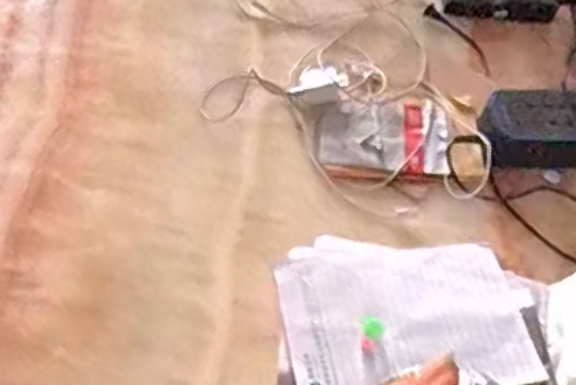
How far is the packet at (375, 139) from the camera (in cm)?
103.5
